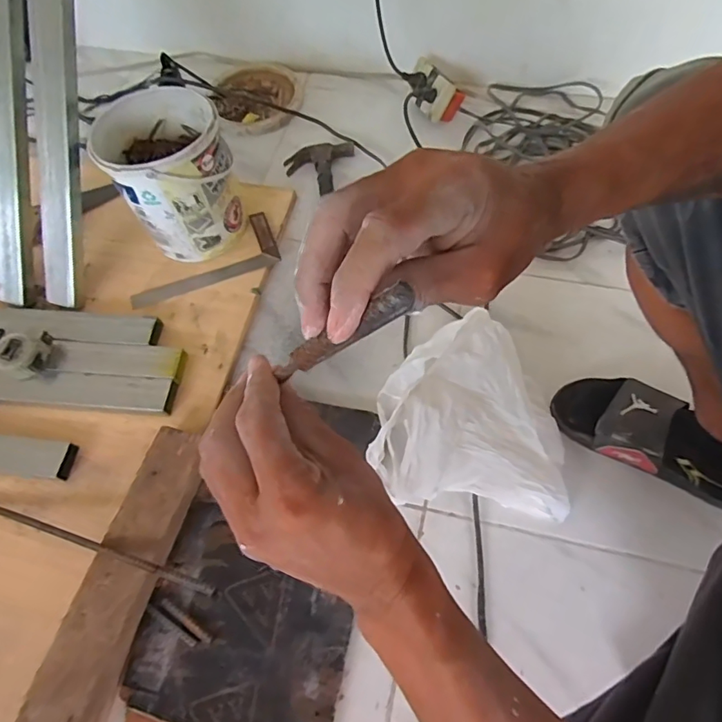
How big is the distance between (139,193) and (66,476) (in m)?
0.404

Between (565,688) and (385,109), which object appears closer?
(565,688)

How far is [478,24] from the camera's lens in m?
1.001

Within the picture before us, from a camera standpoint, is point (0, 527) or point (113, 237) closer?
point (0, 527)

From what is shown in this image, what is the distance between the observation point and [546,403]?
2.222 feet

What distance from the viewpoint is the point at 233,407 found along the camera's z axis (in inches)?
9.97

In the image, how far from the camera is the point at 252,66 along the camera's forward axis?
3.523 ft

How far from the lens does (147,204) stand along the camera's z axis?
71.9 centimetres

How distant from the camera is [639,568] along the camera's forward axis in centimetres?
60.5

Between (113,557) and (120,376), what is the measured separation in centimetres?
25.3

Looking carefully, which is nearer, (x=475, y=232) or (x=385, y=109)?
(x=475, y=232)

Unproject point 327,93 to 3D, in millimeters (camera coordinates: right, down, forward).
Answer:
(-68, -548, 1020)

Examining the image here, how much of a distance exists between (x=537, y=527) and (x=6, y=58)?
3.046 ft

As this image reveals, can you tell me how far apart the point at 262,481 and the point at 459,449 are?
1.271 ft

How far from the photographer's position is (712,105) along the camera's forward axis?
26.6cm

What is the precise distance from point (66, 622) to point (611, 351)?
77.7 cm

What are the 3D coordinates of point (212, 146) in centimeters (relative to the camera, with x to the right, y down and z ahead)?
(-21.0, -30.3, 70.2)

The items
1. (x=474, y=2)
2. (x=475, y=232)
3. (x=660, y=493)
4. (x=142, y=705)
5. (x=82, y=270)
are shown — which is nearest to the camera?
(x=475, y=232)

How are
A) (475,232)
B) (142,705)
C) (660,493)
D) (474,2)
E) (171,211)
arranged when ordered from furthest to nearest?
1. (474,2)
2. (171,211)
3. (660,493)
4. (142,705)
5. (475,232)

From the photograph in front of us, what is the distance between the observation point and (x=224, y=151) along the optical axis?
0.749 meters

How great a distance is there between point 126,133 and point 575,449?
2.643ft

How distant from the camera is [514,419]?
59.0cm

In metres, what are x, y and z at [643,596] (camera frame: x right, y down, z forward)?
(0.336, 0.280, 0.591)
